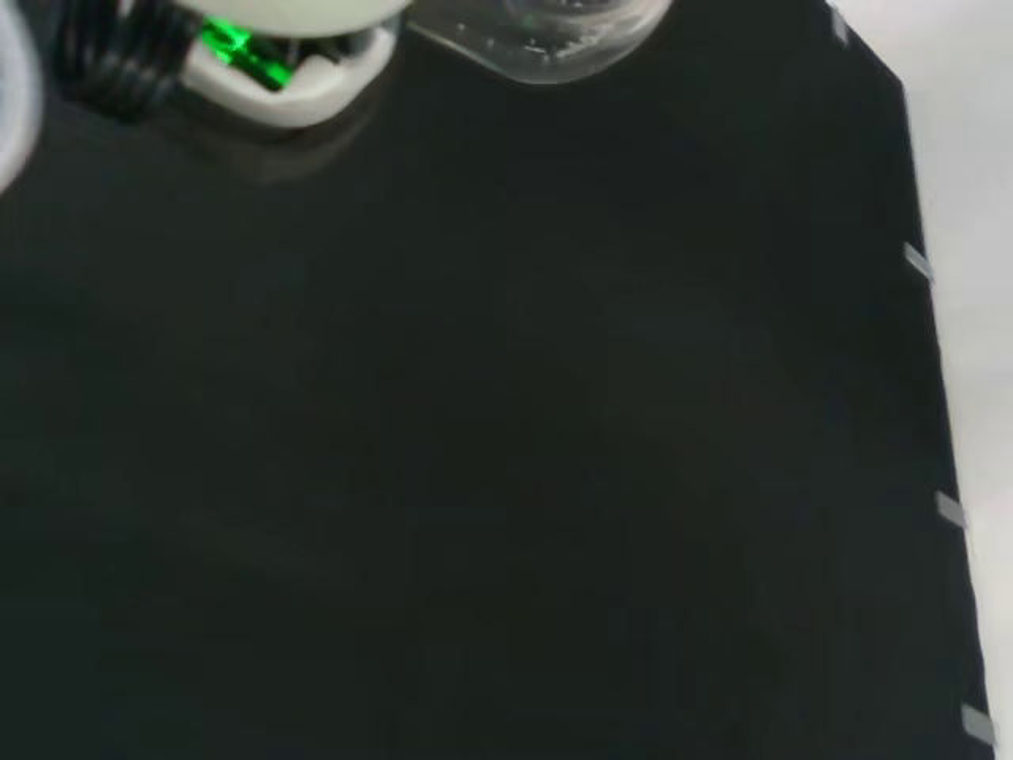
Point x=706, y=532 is 0.0 centimeters above the table.
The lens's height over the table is 34.0 centimeters.
